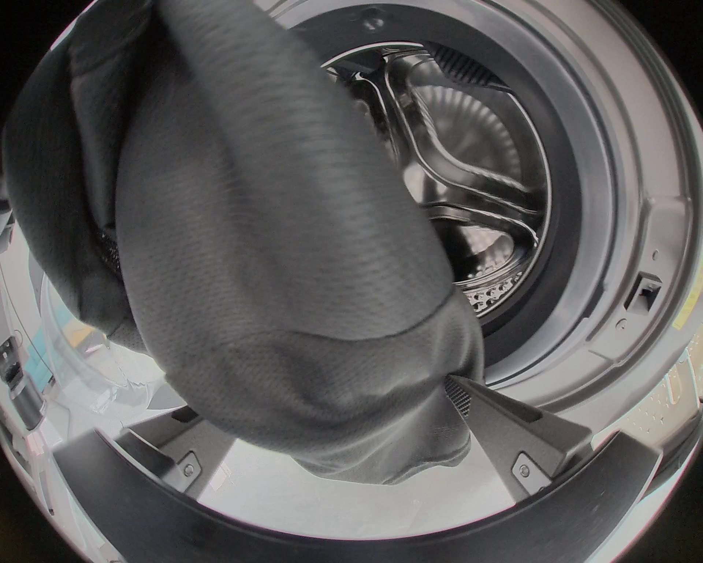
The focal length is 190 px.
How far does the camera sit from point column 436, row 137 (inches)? ~10.0 inches
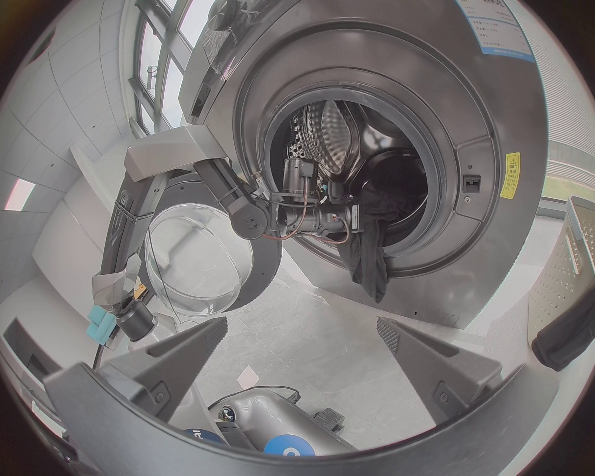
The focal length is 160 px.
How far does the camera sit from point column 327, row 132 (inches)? ~18.4 inches
